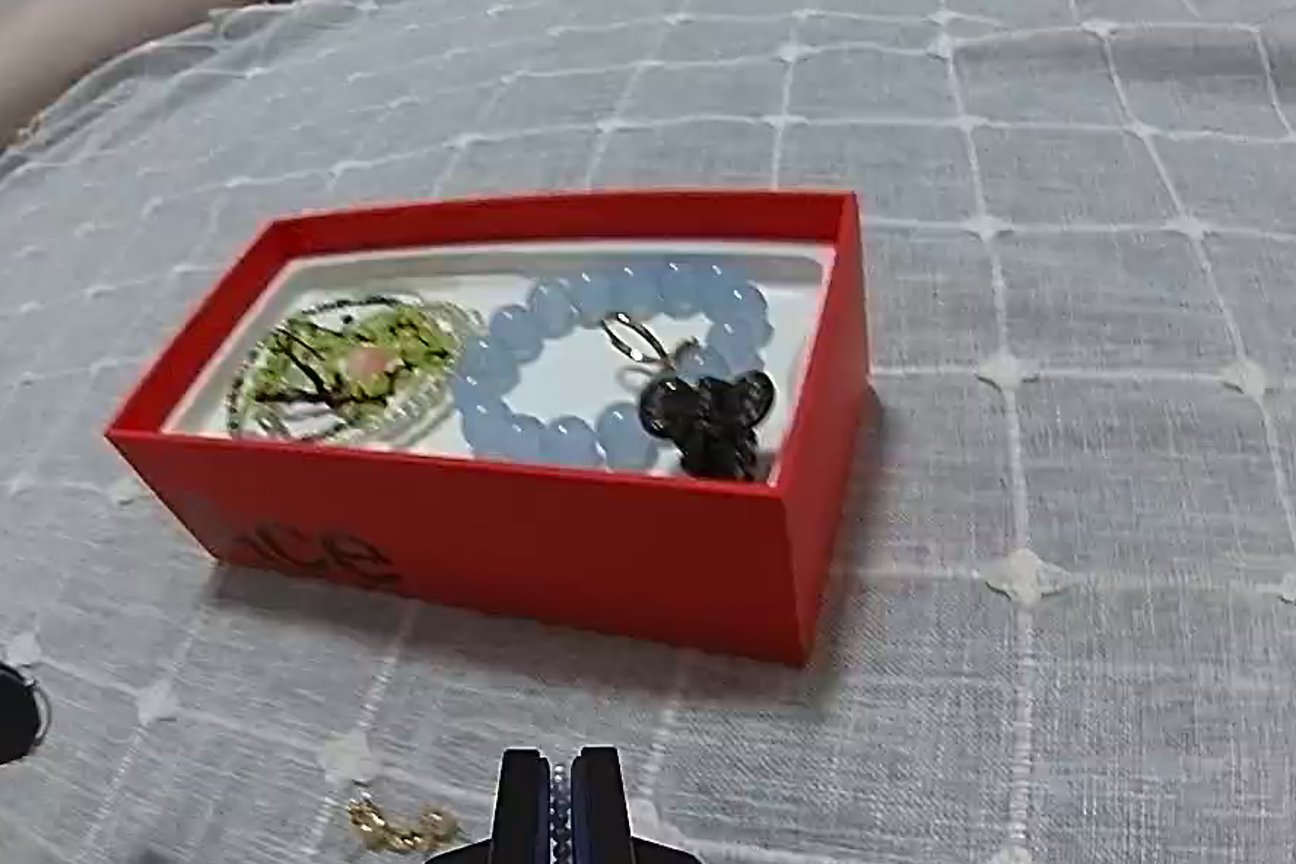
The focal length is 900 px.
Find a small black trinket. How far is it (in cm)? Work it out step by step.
Position in the image: (708, 418)
Edge pixels: (644, 426), (756, 426)
Apparent size = 756 - 644 = 112 px
Actual size ~ 2.1 cm
Distance = focal length * actual size / apparent size = 900 * 2.1 / 112 = 16.9 cm
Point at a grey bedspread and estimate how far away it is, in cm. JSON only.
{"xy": [1260, 701], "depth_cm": 14.1}
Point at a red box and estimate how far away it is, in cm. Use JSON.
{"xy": [644, 555], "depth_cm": 17.1}
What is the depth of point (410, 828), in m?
0.19
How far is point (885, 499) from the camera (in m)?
0.20
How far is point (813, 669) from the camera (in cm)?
18.2
